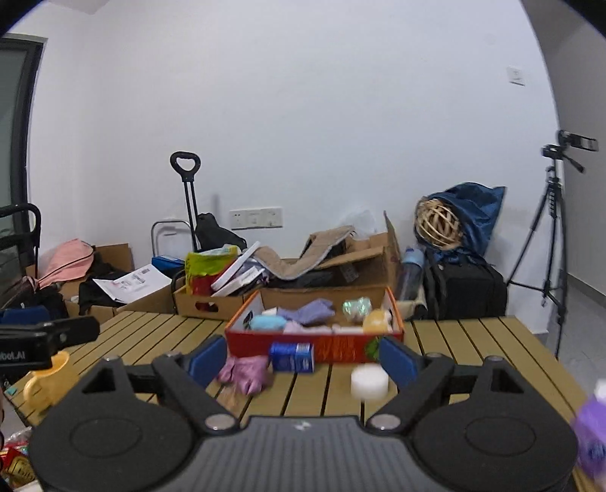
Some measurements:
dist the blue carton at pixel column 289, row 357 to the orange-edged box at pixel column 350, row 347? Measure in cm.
It comes to 10.6 centimetres.

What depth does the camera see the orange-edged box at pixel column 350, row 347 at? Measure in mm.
About 471 millimetres from the camera.

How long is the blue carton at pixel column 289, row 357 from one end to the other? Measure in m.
It's 0.075 metres long.

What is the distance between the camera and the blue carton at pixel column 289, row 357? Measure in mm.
Depth: 461 millimetres.

